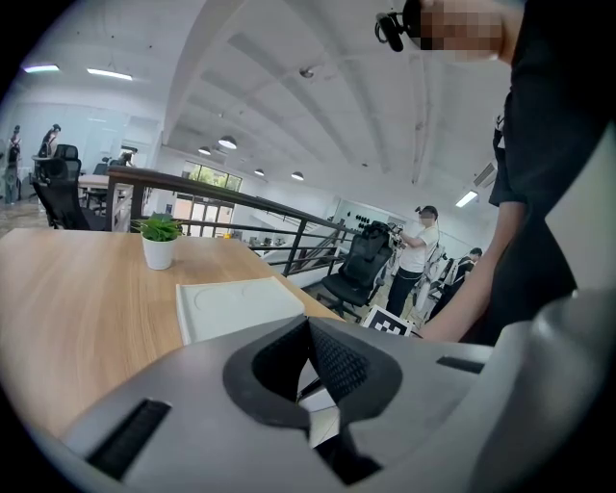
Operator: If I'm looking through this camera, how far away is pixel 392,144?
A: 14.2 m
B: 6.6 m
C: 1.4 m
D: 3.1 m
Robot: D: 3.1 m
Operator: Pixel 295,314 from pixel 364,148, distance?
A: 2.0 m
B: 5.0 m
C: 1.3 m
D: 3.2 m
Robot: B: 5.0 m
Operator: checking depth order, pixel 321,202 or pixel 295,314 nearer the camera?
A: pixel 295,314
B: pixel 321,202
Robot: A: pixel 295,314
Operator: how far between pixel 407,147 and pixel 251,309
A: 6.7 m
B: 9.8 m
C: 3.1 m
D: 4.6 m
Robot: D: 4.6 m
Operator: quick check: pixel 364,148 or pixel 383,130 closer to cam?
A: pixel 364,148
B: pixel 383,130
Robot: B: pixel 383,130
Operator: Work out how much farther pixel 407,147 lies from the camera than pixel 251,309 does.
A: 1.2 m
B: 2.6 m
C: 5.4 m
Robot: B: 2.6 m
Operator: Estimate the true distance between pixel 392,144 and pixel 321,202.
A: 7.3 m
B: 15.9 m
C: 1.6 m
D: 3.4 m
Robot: D: 3.4 m
